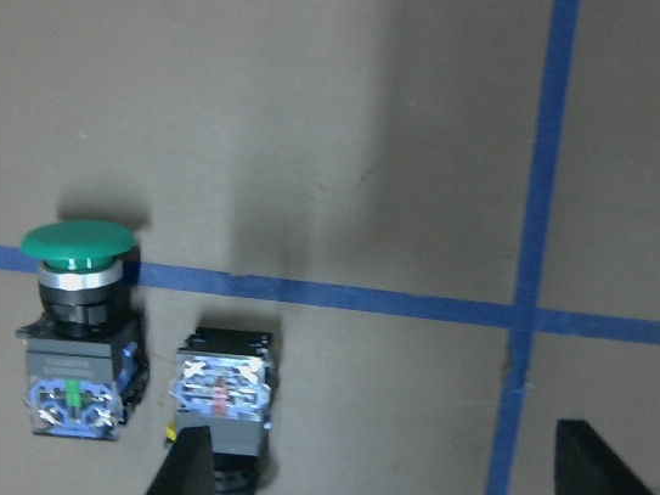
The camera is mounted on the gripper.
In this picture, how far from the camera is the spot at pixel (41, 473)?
0.250 m
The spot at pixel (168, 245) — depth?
0.229 m
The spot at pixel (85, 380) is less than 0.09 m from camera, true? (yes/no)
no
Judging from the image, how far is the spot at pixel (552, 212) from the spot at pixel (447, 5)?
0.090 m
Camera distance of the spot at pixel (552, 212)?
0.224 m
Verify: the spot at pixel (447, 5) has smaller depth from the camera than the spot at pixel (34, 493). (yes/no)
yes
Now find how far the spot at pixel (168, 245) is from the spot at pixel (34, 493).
0.129 m
